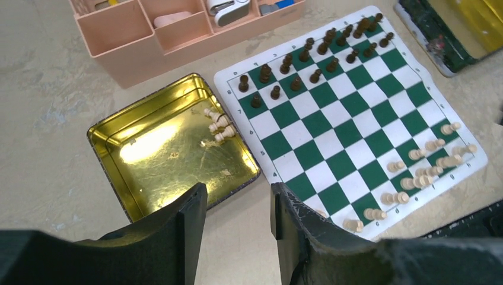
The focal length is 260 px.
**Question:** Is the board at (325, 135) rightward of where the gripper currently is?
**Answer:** Yes.

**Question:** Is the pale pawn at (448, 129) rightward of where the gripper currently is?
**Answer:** Yes.

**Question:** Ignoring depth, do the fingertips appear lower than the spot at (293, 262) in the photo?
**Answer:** No.

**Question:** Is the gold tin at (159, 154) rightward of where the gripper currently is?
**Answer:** No.

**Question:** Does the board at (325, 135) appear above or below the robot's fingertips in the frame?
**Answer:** Above.

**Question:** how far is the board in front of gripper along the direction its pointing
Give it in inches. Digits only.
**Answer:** 7.7

